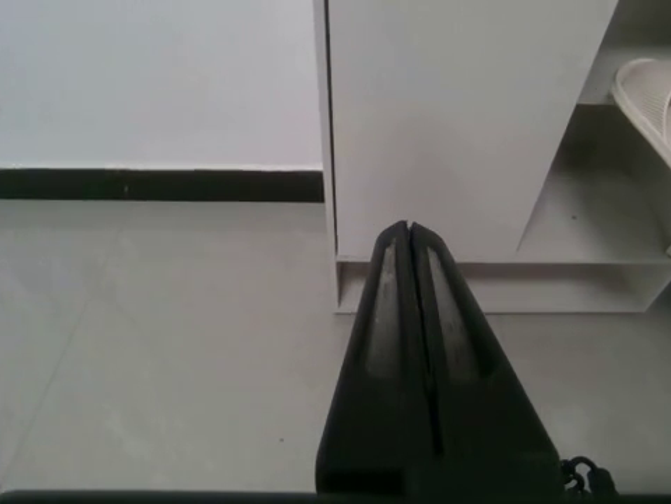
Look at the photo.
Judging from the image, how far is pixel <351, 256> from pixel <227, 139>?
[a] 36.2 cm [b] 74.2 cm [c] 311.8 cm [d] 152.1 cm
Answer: a
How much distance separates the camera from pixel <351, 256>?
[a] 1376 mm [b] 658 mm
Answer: b
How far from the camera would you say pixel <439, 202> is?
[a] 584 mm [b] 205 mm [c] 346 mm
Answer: a
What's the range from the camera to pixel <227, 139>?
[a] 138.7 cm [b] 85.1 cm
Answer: b
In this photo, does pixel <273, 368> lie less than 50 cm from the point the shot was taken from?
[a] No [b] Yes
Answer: a
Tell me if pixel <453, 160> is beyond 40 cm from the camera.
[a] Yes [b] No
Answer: a
